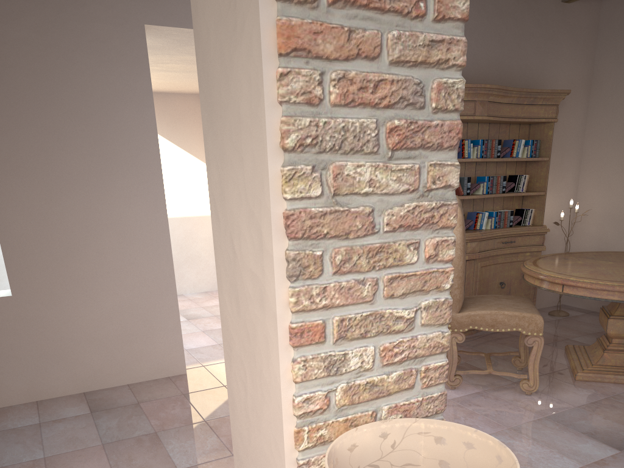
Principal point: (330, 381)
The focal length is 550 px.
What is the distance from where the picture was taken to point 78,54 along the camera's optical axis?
3.21 metres

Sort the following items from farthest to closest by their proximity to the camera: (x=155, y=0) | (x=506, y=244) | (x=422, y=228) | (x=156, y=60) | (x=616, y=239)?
(x=616, y=239)
(x=506, y=244)
(x=156, y=60)
(x=155, y=0)
(x=422, y=228)

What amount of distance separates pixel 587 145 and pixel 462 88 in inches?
197

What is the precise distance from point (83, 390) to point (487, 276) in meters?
3.43

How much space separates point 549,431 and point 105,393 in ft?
9.36

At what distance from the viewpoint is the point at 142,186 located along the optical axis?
3.59 metres

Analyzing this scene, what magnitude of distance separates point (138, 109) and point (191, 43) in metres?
0.79

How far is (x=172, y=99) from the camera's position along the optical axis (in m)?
6.15

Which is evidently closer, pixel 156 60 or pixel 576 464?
pixel 576 464

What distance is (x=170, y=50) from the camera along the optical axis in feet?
13.3

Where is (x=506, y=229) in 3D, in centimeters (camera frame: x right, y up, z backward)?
(154, 134, -485)

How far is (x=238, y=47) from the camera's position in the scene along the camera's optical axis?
1039 millimetres

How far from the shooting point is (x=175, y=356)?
4038mm

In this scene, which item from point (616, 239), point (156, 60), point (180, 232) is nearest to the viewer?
point (156, 60)

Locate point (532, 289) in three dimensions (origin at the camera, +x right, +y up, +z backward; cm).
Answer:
(189, 86, -518)

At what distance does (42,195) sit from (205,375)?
1539 millimetres

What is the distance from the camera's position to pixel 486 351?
4.45 meters

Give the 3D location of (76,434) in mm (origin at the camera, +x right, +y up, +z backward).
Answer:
(-1462, -306, -3176)

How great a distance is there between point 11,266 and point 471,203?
363 centimetres

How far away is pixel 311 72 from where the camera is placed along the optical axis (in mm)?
996

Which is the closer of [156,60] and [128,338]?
[128,338]

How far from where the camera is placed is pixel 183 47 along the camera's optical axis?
3.94m

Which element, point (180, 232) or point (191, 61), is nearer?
point (191, 61)
